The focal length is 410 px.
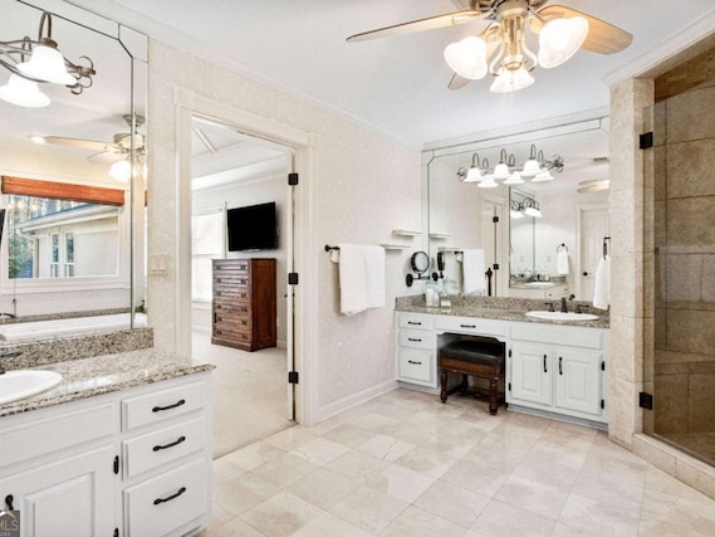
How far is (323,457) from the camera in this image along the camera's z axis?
2.57 meters

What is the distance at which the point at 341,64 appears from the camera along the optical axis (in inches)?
101

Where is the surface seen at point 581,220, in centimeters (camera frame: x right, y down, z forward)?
(182, -39, 342)

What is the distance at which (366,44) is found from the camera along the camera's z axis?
2338 millimetres

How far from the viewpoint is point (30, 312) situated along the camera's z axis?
180 centimetres

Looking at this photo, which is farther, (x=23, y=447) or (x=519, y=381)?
(x=519, y=381)

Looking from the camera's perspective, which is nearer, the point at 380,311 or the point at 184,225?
the point at 184,225

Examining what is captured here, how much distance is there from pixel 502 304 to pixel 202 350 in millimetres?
4045

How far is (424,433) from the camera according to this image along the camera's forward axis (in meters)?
2.93

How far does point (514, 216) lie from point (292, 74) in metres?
2.35

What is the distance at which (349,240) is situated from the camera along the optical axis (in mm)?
3406

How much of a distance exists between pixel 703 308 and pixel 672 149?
1.02 metres

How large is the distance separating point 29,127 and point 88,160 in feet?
0.85

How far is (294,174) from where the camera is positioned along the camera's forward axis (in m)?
3.05

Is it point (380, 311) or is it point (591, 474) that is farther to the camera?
point (380, 311)

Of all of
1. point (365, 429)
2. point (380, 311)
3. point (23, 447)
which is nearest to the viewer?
point (23, 447)

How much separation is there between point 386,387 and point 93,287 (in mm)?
2633

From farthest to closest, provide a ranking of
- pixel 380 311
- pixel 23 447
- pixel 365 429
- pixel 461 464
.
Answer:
pixel 380 311, pixel 365 429, pixel 461 464, pixel 23 447

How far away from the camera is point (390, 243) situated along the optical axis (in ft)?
12.7

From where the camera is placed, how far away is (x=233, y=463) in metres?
2.48

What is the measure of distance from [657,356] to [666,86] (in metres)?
1.74

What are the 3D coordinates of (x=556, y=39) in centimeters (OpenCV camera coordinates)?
(73, -84, 154)

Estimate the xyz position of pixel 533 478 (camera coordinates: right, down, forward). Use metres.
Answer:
(0.98, 1.17, 2.34)
